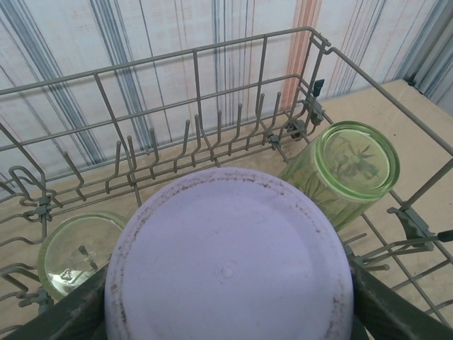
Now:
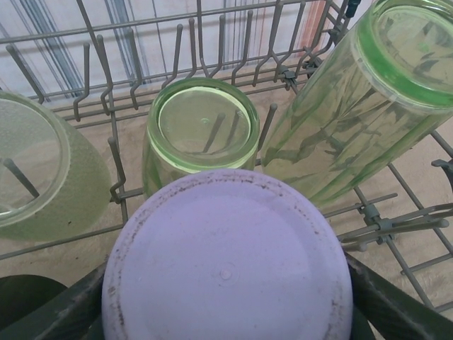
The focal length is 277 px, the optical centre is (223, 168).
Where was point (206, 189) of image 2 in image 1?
moved
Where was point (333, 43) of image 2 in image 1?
[306, 110]
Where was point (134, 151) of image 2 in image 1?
hidden
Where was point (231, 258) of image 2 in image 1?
moved
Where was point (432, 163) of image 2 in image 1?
[387, 211]
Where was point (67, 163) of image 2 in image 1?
hidden
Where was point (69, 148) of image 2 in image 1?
hidden
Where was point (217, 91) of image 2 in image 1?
hidden
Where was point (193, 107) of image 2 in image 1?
hidden
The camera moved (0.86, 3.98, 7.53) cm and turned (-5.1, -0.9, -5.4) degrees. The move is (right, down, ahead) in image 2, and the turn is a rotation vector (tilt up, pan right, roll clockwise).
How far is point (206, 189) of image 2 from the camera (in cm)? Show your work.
In image 1: it moved, so can't triangulate
Depth by eye ≈ 7.9 cm
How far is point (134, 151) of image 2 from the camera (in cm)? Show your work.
In image 1: hidden, so can't triangulate
Depth by eye ≈ 30.2 cm
